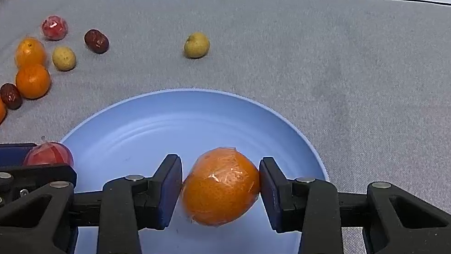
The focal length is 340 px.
After turning this image a quarter turn clockwise, is the orange near [220, 191] above or below the red fruit near [49, 153]?
Answer:
below
In a mirrored, selfie-style preview of this shot, which way from the red fruit near [49, 153] is the orange near [220, 191]: left or right?
Answer:
left
